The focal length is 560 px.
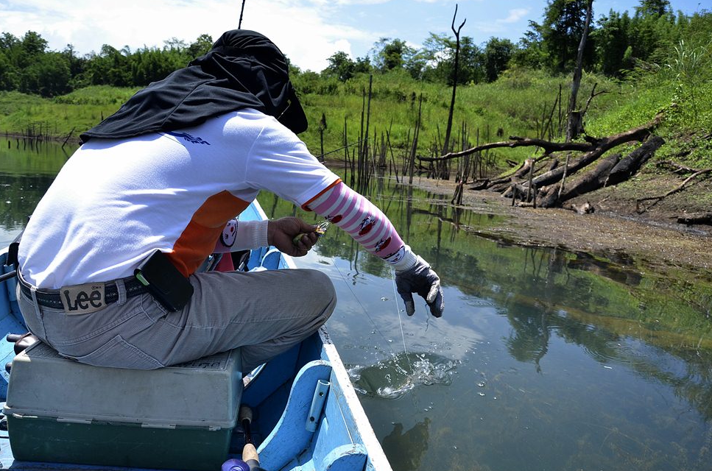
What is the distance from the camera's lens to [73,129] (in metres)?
31.5

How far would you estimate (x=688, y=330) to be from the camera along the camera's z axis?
4513 millimetres

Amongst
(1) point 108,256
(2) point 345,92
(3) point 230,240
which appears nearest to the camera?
(1) point 108,256

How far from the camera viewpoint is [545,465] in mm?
2686

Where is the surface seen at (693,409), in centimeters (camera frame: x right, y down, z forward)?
(199, 103, 329)

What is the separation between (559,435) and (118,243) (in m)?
2.46

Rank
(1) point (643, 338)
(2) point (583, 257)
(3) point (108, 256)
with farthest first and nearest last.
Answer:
(2) point (583, 257) > (1) point (643, 338) > (3) point (108, 256)

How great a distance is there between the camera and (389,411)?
3.08 m

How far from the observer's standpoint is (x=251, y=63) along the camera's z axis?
6.30 ft

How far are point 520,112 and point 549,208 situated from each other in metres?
20.6

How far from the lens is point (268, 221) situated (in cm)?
255

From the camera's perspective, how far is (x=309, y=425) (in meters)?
1.93

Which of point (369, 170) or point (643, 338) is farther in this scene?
point (369, 170)

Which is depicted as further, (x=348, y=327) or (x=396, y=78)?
(x=396, y=78)

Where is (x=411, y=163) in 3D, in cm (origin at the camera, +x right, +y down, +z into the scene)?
(159, -204, 1592)

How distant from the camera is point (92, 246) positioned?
4.86 feet

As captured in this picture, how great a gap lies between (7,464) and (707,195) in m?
9.82

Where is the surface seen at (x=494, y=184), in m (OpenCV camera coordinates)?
(3.92, -1.45, 15.87)

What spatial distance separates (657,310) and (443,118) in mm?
25524

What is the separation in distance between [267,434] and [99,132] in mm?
1327

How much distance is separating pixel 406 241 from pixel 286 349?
5.63m

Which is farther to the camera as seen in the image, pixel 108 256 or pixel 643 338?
pixel 643 338

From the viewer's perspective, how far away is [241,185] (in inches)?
67.4
